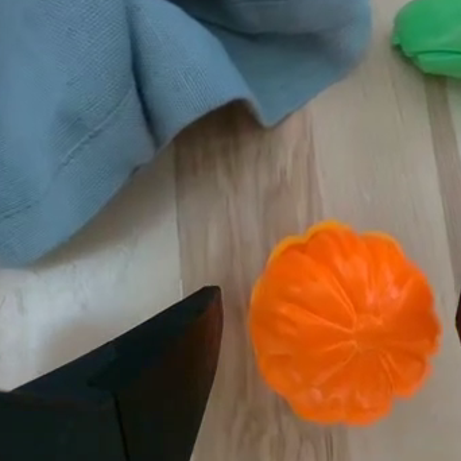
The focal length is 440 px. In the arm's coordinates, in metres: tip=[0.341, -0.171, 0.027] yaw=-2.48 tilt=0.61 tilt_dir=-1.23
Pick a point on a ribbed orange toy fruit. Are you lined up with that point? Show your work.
Ribbed orange toy fruit: pixel (344, 325)
Going straight down, the gripper lands at: (337, 302)
Offset right in the image ≈ 0.001 m
Offset up in the image ≈ -0.006 m
Image right, in the arm's axes = (cos(yaw), sin(yaw)) = (cos(-2.48), sin(-2.48)) = (-0.789, -0.614)
Image up, in the arm's axes = (-sin(yaw), cos(yaw)) = (0.614, -0.789)
Move = offset right × image right + offset up × image up = 0.001 × (-0.789, -0.614) + (-0.006) × (0.614, -0.789) = (-0.004, 0.004) m
Goal = tip + move = (0.341, -0.171) + (-0.004, 0.004) = (0.337, -0.167) m
Length of the move = √((-0.004)² + 0.004²) = 0.006 m
Lined up (within 0.02 m)? 0.006 < 0.02, so yes
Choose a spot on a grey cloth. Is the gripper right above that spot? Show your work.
Grey cloth: pixel (37, 78)
Going straight down, the gripper lands at: (337, 302)
Offset right in the image ≈ -0.070 m
Offset up in the image ≈ 0.045 m
Image right, in the arm's axes = (cos(yaw), sin(yaw)) = (cos(-2.48), sin(-2.48)) = (-0.789, -0.614)
Image up, in the arm's axes = (-sin(yaw), cos(yaw)) = (0.614, -0.789)
Move = offset right × image right + offset up × image up = -0.070 × (-0.789, -0.614) + 0.045 × (0.614, -0.789) = (0.083, 0.007) m
Goal = tip + move = (0.341, -0.171) + (0.083, 0.007) = (0.424, -0.164) m
Length of the move = √(0.083² + 0.007²) = 0.083 m
Lined up (within 0.02 m)? 0.083 ≥ 0.02, so no
